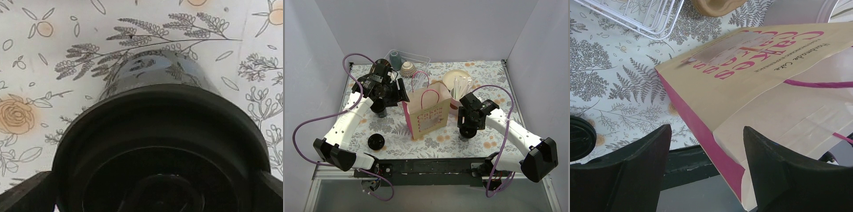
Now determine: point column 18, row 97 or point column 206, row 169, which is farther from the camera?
Point column 18, row 97.

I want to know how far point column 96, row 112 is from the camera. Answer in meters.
~0.135 m.

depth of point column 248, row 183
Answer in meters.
~0.139 m.

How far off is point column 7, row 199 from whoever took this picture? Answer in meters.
~0.112 m.

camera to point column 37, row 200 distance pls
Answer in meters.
~0.127 m.

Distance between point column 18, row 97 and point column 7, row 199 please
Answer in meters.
~0.142 m.

